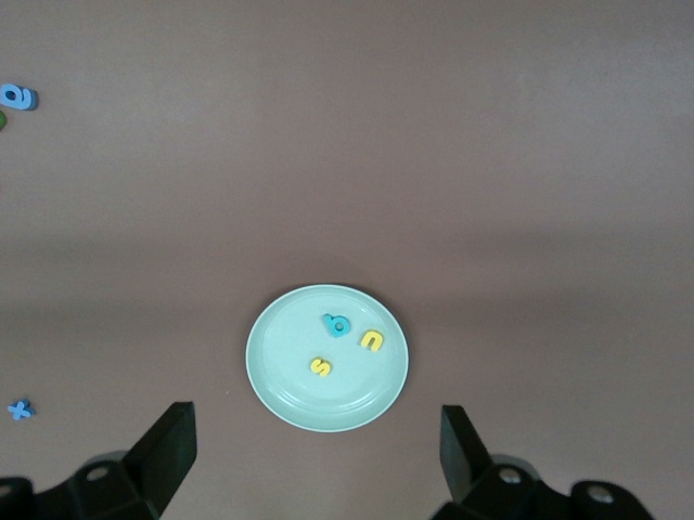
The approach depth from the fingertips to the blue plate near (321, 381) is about 36.4 cm.
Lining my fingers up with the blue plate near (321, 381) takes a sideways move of 2.2 cm to the left.
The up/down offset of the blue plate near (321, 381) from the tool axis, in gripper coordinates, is 13.8 cm down.
